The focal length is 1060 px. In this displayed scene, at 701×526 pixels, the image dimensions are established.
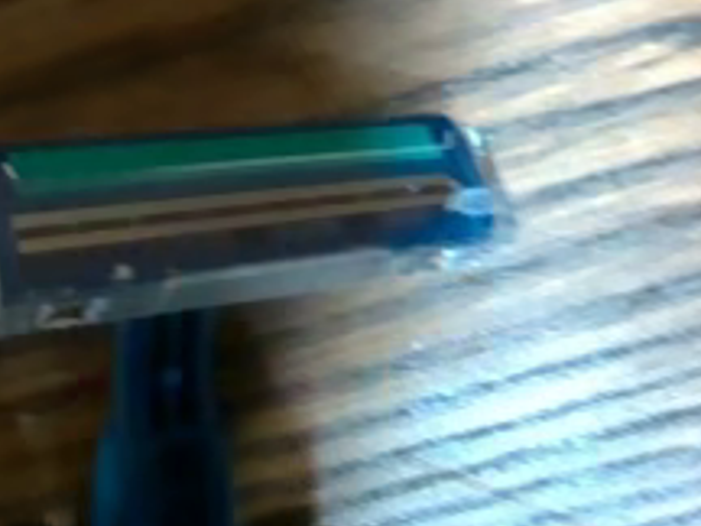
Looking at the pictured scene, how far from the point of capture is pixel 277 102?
0.287 ft

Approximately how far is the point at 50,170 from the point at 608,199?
0.05 meters

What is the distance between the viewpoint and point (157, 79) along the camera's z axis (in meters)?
0.09

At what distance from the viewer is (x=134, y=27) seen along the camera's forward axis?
0.08 m

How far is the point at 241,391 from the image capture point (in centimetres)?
9.7

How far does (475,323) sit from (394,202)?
0.78 inches

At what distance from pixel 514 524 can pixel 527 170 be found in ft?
0.12

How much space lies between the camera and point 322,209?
3.16 inches

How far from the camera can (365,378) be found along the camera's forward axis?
0.325 feet

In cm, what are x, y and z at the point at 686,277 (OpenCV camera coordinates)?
(2.9, 0.1, 9.9)

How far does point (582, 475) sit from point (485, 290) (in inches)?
0.86

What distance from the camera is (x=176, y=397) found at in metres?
0.09

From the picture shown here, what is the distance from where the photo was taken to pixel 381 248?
0.269 ft

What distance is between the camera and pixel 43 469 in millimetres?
98

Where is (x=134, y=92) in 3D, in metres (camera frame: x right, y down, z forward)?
(-0.018, -0.014, 0.085)

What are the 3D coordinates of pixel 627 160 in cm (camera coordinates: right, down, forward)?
(2.3, -0.9, 9.4)

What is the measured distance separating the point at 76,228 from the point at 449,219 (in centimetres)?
2.9
